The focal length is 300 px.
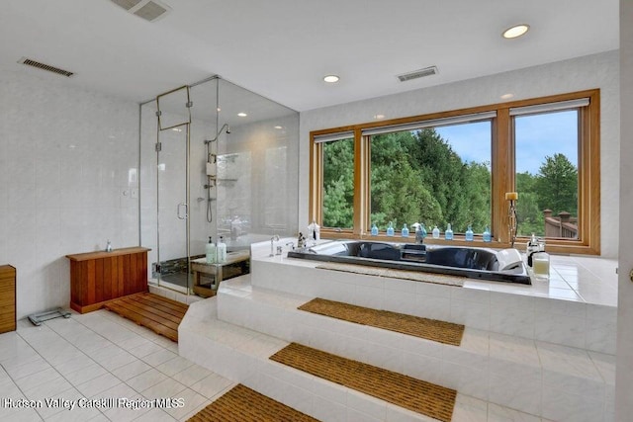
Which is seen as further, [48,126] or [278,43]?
[48,126]

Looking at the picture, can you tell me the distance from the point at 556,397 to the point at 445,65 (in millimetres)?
2619

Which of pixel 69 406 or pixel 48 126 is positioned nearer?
pixel 69 406

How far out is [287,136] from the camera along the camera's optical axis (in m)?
4.11

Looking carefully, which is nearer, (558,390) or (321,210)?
(558,390)

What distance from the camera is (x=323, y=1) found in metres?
1.91

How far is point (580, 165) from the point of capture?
2814 millimetres

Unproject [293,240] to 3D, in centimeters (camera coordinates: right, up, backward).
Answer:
(-30, -38, -381)

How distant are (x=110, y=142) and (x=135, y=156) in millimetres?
322

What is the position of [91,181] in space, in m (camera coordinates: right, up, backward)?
(-2.59, 0.34, -3.45)

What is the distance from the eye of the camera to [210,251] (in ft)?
10.3

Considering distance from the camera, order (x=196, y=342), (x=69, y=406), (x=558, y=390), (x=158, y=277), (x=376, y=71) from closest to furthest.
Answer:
(x=558, y=390)
(x=69, y=406)
(x=196, y=342)
(x=376, y=71)
(x=158, y=277)

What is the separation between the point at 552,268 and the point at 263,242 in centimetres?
277

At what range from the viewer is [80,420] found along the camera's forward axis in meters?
1.66

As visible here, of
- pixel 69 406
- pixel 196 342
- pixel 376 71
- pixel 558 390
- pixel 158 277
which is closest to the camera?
pixel 558 390

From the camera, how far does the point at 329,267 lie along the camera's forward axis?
2488mm

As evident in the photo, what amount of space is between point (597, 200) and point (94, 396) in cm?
412

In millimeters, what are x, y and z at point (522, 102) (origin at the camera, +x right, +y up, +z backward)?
(1994, 1052, -2898)

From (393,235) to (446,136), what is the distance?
1.30 metres

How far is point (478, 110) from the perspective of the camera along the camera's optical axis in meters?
3.10

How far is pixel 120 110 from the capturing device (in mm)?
3699

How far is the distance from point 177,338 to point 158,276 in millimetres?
1435

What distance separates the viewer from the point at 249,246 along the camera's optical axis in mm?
3422
